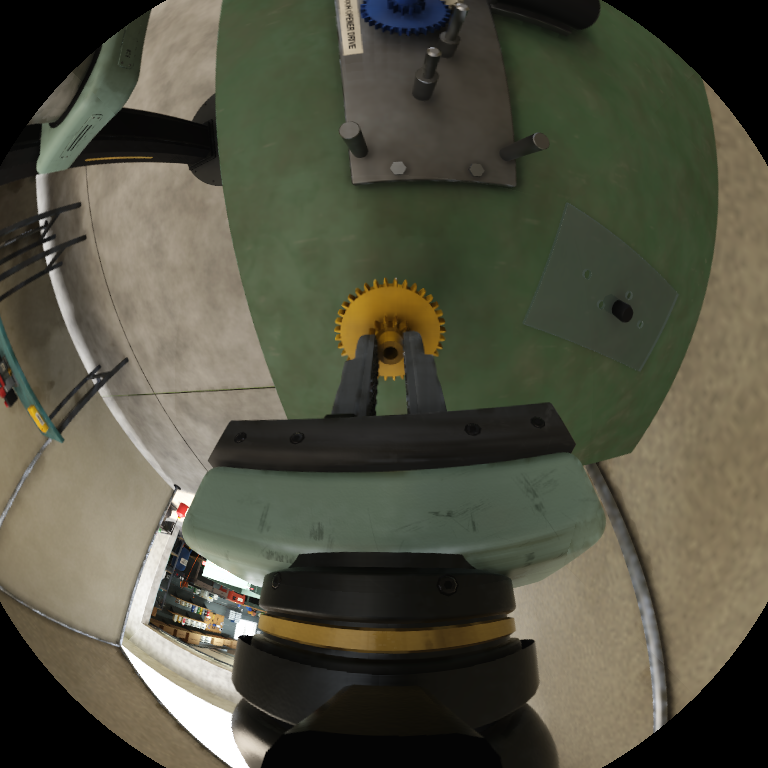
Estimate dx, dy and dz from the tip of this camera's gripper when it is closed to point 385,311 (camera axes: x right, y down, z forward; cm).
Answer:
(-0.3, -2.4, 0.3)

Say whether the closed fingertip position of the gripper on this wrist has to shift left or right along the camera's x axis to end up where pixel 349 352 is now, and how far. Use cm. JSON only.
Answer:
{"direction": "left", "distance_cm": 2.8}

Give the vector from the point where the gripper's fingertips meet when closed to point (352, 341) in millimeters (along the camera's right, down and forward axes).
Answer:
(-25, -6, 16)

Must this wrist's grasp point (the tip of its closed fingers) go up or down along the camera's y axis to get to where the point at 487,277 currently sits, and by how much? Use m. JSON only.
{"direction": "up", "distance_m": 0.072}

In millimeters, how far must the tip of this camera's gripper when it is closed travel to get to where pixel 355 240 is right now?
106

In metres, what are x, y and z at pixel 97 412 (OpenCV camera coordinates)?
(-2.556, 0.254, 1.367)

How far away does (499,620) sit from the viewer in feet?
0.105

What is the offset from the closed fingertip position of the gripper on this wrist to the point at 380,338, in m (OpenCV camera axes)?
(-0.006, -0.005, -0.002)

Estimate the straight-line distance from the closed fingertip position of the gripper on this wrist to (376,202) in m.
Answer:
0.124

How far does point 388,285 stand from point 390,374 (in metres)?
0.065

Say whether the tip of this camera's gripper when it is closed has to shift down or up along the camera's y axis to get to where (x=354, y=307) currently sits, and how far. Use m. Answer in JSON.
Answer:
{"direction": "up", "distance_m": 0.026}

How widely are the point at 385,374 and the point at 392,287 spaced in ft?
0.213

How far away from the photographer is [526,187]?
0.522 ft

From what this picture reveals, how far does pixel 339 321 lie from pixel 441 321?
0.067 meters

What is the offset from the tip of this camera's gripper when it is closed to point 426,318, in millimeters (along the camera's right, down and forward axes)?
(24, -20, 5)

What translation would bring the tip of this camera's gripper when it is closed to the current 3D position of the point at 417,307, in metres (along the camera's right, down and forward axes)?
(0.017, -0.026, 0.001)

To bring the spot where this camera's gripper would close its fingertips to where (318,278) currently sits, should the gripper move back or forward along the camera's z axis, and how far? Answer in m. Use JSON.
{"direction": "forward", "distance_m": 0.055}

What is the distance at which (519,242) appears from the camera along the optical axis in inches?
7.48

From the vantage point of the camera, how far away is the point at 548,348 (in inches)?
9.88

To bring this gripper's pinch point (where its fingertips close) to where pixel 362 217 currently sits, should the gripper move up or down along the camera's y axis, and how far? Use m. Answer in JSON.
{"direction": "up", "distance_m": 0.112}
